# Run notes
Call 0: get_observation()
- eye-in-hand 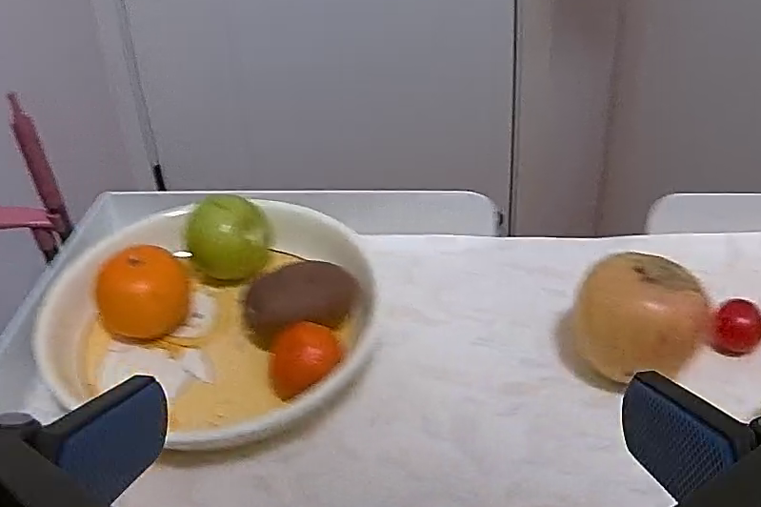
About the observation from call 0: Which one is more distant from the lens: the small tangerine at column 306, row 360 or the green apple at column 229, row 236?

green apple

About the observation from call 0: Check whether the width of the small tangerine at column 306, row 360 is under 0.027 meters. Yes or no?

No.

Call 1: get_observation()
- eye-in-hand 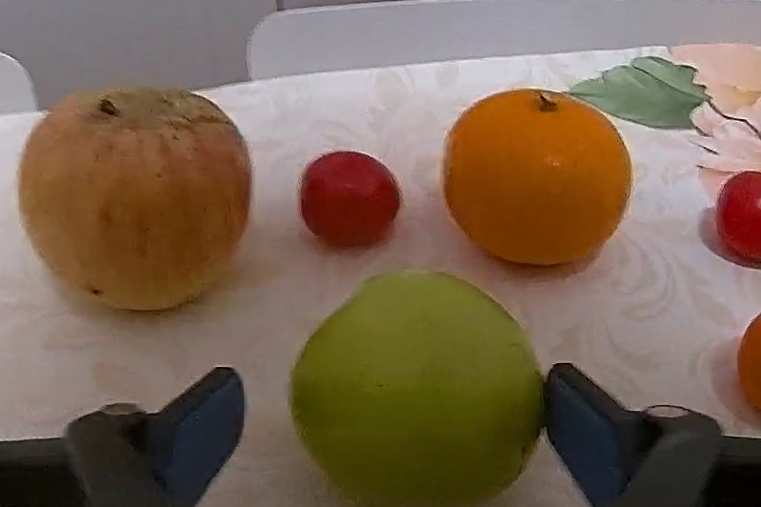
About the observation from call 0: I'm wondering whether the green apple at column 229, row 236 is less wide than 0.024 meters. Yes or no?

No.

